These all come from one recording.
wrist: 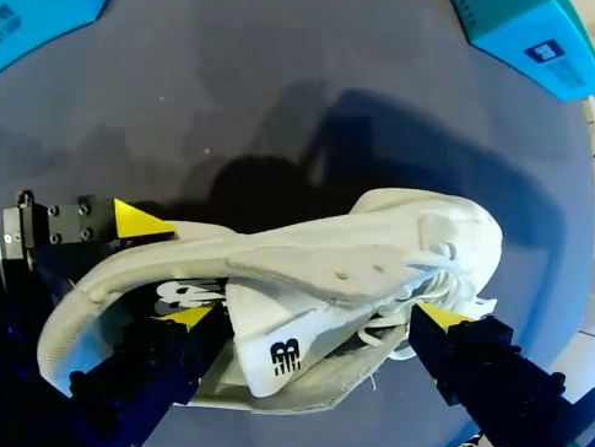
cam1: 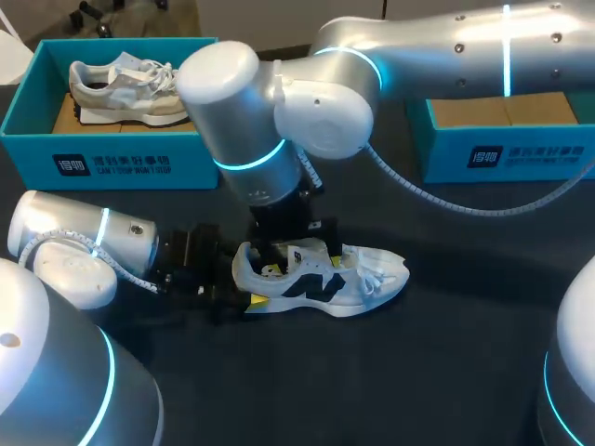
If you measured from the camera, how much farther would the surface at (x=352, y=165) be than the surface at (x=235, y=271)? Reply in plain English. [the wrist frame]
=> 10.2 centimetres behind.
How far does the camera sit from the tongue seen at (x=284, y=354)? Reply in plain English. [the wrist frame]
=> About 8.1 centimetres.
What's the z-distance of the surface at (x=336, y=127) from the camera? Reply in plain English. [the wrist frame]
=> 18.0 centimetres from the camera.
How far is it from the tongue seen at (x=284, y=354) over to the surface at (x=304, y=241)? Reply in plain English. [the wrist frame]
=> Close to 4.4 centimetres.
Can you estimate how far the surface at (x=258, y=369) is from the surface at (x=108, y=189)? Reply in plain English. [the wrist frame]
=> About 15.9 centimetres apart.
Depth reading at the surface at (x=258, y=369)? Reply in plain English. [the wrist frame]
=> The camera is 7.5 centimetres from the surface at (x=258, y=369).
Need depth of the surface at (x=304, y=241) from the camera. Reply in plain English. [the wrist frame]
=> Around 10.1 centimetres.
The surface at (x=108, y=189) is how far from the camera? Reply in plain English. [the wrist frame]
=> The depth is 14.8 centimetres.
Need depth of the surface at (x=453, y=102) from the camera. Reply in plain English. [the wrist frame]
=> Depth: 20.2 centimetres.
